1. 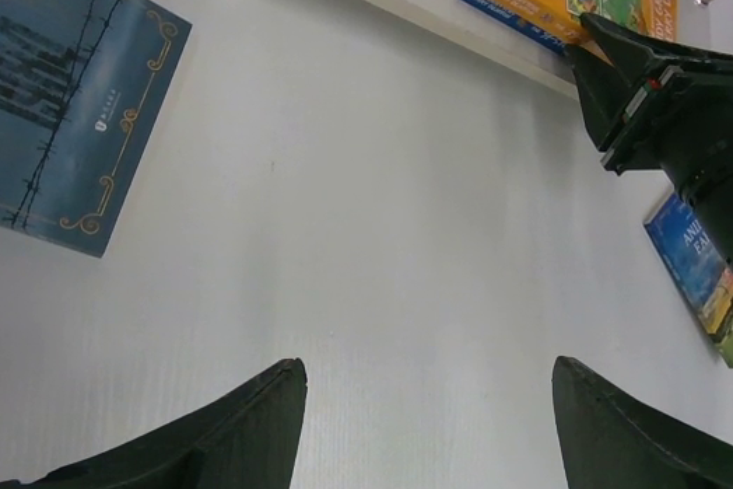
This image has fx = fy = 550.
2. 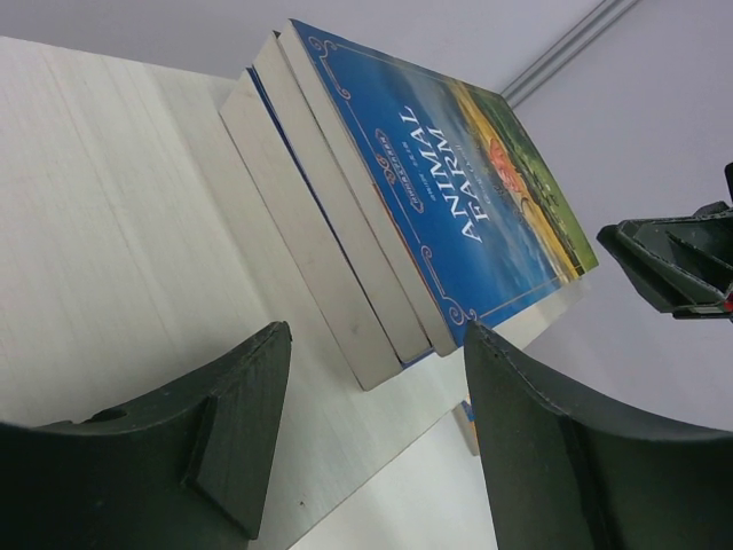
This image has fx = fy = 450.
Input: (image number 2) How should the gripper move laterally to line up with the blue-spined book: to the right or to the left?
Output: right
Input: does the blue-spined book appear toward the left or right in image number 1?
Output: left
